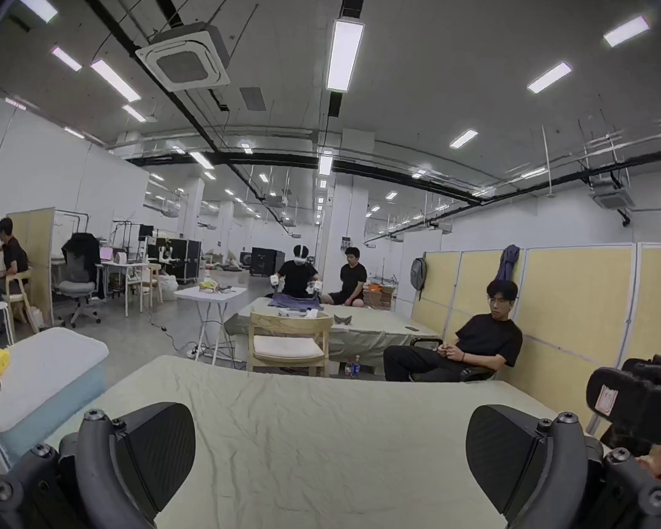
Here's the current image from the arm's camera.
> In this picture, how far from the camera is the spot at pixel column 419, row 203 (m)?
8.30
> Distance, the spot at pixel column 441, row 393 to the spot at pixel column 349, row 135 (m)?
7.37
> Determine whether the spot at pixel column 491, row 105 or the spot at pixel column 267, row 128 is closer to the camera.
spot at pixel column 491, row 105
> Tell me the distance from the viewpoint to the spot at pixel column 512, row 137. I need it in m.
4.67
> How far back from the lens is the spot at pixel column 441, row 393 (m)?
1.01
